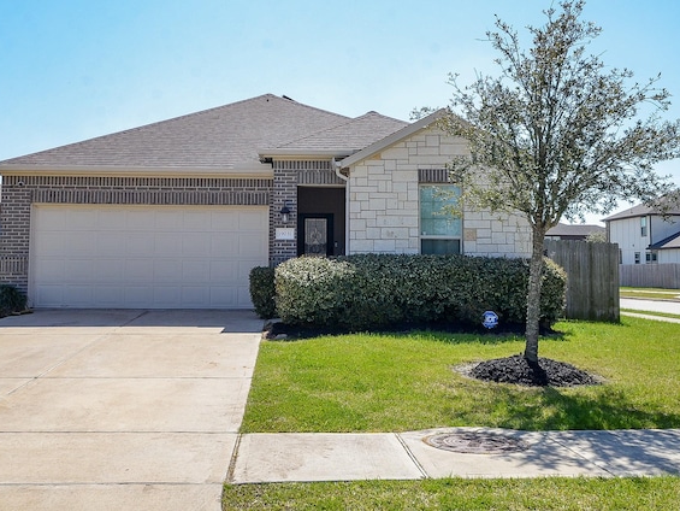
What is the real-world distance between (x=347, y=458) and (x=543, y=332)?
6775 mm

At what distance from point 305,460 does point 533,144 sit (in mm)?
4790

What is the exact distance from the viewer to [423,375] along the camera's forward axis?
6450 mm

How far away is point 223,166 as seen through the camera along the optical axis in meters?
12.0

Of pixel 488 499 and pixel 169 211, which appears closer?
pixel 488 499

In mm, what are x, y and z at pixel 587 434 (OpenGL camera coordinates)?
(2187, -1577, -4686)

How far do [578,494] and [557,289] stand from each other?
22.1 feet

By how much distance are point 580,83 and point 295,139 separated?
25.7 ft

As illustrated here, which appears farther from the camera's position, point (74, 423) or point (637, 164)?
point (637, 164)

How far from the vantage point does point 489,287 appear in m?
9.49

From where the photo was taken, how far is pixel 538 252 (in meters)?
6.77

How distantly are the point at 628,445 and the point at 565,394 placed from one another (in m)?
1.51

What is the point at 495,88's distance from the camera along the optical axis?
677 cm

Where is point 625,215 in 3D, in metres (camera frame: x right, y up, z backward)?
(23.81, 3.37, -44.35)

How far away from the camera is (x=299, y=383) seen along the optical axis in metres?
6.04

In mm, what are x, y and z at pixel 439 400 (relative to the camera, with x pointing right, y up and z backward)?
(1044, -1516, -5540)

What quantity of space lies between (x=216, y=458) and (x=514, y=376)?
3.94 m

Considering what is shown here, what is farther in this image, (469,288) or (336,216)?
(336,216)

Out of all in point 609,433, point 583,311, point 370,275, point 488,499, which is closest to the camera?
point 488,499

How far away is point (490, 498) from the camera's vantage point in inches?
131

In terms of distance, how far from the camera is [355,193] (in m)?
10.7

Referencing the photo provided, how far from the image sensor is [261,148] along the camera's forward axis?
11.0 m

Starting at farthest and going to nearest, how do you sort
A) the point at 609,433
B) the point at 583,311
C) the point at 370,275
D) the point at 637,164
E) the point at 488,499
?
1. the point at 583,311
2. the point at 370,275
3. the point at 637,164
4. the point at 609,433
5. the point at 488,499
